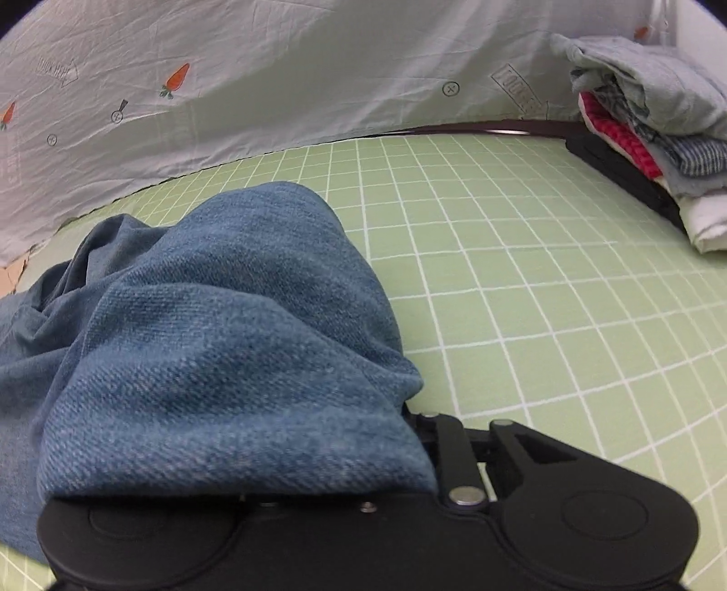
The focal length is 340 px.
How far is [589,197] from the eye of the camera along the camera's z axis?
1.057 ft

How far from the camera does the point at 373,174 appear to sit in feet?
1.249

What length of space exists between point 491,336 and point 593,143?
0.408 meters

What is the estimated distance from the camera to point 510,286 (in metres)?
0.229

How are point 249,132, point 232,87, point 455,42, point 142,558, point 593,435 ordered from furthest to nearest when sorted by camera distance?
point 249,132 > point 232,87 > point 455,42 > point 593,435 > point 142,558

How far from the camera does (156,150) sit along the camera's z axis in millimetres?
474

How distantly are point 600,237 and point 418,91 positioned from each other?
1.147ft

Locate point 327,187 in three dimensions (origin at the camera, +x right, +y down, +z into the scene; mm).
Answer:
(-50, -146, 365)

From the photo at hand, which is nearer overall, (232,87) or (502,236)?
(502,236)

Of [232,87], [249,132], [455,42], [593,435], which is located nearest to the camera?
[593,435]

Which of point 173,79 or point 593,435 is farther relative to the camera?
point 173,79

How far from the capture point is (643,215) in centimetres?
29.6

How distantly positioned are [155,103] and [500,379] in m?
0.636

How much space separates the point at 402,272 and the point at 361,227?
7.4 centimetres

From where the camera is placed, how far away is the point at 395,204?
0.322 m

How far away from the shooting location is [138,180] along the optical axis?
1.619ft

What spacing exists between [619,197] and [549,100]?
223 mm

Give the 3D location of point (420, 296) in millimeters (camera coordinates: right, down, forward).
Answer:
(34, -13, 230)

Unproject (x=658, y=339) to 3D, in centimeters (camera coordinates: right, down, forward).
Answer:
(21.0, 1.8, 18.0)

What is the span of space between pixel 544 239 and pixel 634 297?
0.095 meters

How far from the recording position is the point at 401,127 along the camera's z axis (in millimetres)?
480

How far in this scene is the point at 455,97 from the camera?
434mm
